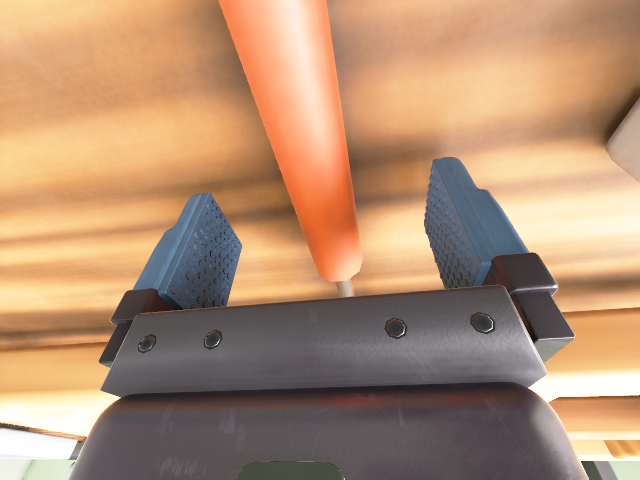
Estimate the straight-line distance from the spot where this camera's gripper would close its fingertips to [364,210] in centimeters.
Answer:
2.8

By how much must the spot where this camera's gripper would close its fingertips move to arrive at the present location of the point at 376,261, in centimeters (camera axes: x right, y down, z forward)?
(3.6, 2.9, 5.0)

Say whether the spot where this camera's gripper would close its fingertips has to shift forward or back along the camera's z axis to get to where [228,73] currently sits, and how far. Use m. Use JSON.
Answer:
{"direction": "back", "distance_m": 0.032}

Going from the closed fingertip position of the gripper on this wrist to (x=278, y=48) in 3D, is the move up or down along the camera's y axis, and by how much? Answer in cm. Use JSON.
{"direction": "up", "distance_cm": 3.4}

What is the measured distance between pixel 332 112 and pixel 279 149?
0.070ft

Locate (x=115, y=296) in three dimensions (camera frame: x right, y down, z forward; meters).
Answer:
(-0.162, 0.045, 0.220)

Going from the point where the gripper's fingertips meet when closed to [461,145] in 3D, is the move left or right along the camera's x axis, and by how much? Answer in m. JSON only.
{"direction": "right", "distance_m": 0.059}

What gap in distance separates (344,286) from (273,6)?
137 mm

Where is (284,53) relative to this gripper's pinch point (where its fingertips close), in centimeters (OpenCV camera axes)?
(-1.0, -3.3, -5.9)

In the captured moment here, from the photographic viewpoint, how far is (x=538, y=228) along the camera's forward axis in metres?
0.16

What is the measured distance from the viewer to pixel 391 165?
12.7 centimetres

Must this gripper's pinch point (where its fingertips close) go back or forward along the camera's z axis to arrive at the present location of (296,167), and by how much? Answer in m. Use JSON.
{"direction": "back", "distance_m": 0.034}

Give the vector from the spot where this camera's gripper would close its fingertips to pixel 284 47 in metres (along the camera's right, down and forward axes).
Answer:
(-0.010, -0.034, -0.060)

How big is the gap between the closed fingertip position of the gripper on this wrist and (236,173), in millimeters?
44

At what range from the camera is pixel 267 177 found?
132 mm

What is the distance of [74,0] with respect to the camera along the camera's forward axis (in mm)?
84

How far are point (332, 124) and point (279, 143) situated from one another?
19mm

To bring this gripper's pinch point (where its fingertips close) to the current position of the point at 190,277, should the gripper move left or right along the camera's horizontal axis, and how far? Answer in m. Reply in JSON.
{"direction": "left", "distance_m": 0.049}

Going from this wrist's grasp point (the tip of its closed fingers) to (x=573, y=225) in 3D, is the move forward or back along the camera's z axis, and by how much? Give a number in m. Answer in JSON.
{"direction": "forward", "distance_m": 0.023}

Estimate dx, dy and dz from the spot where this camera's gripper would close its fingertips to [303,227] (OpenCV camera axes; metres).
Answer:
(-0.009, 0.009, -0.005)
